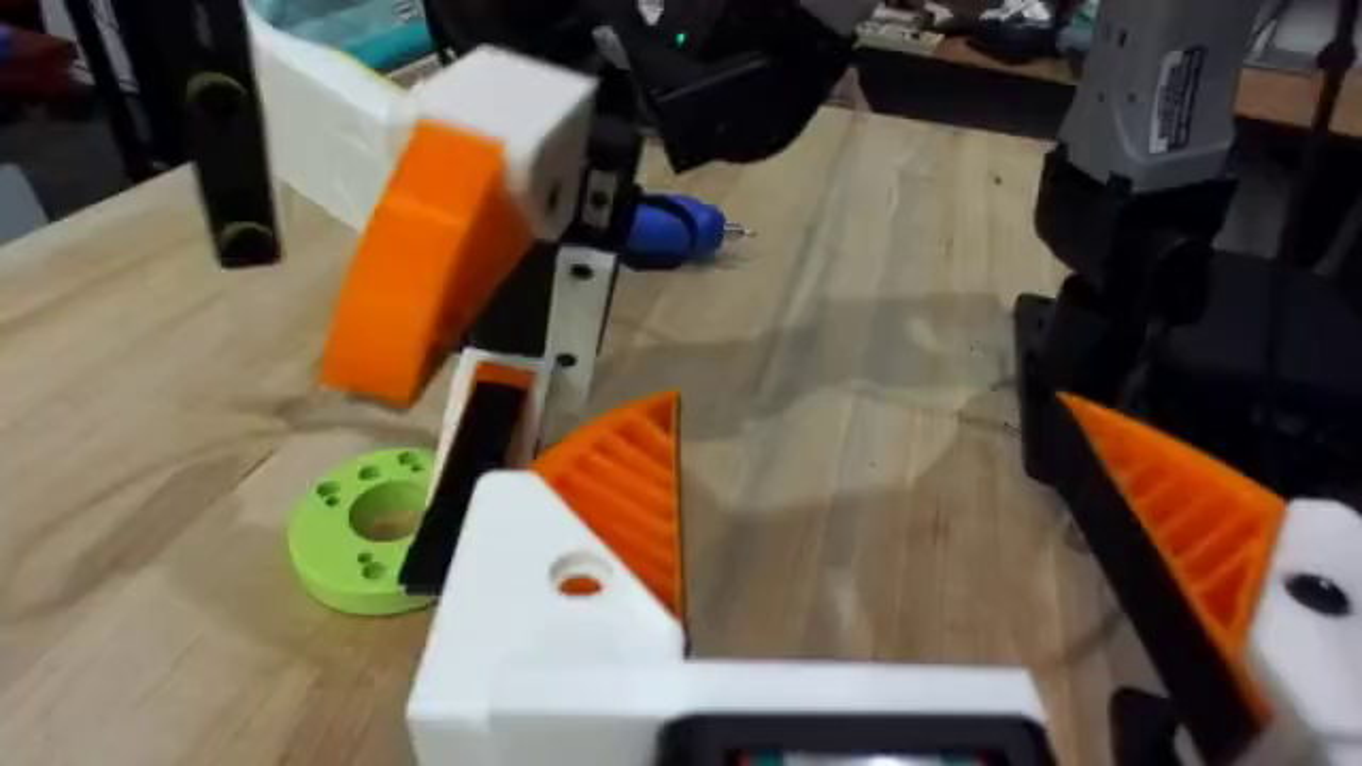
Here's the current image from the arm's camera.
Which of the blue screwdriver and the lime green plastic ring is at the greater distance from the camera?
The blue screwdriver

